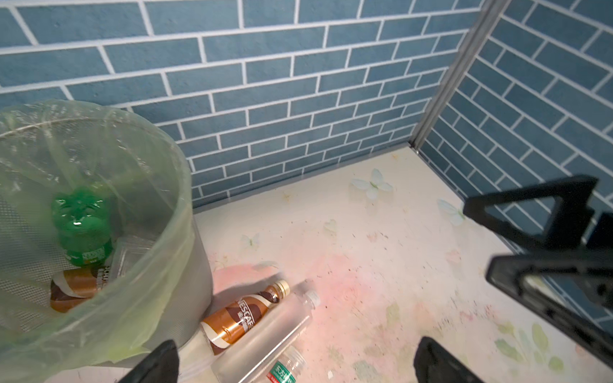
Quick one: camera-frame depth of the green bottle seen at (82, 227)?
Approximately 30.9 centimetres.
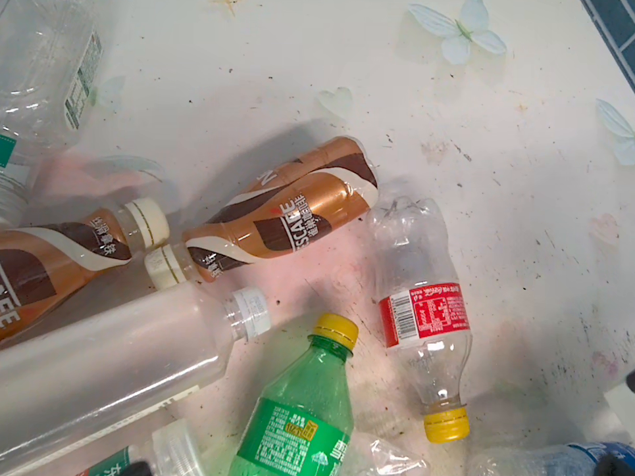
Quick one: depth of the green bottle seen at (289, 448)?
Approximately 25.1 centimetres.
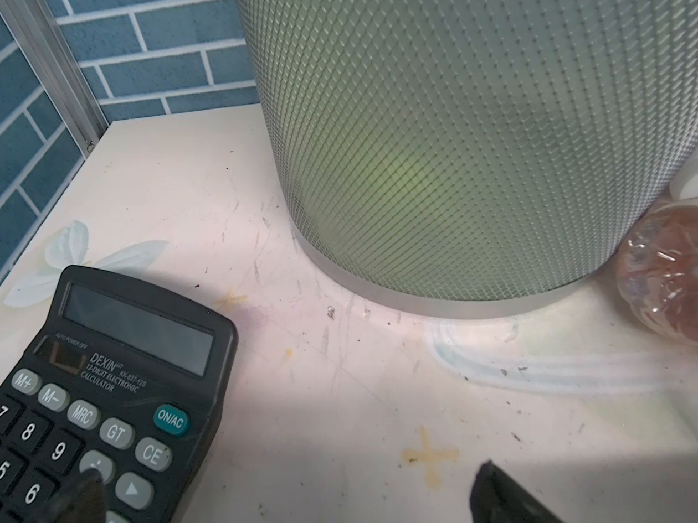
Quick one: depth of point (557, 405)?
Approximately 18.8 centimetres.
